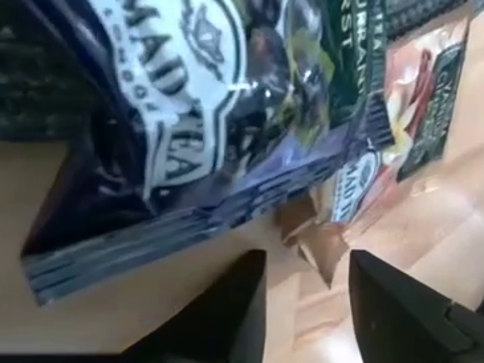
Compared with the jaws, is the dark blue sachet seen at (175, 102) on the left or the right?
left
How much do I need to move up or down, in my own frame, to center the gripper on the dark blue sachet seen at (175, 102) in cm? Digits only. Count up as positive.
4.9
